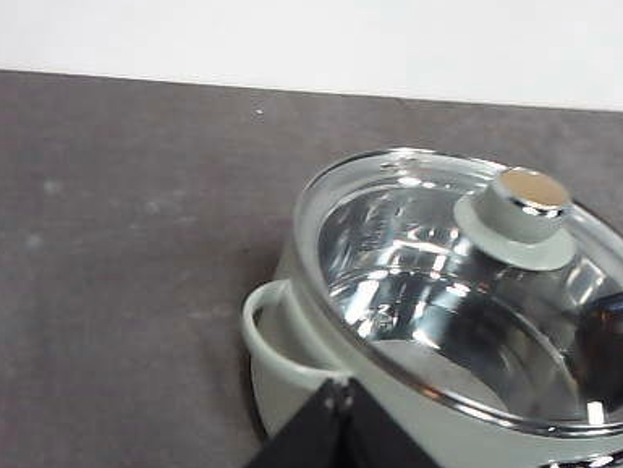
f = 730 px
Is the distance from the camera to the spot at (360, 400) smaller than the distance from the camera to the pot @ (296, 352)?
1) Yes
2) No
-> 1
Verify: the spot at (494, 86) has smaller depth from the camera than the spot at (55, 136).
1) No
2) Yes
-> 1
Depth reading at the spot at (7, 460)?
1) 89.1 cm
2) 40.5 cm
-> 2
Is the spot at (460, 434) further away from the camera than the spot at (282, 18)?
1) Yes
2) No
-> 2
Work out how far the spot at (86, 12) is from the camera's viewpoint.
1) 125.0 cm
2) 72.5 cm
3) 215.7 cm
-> 2
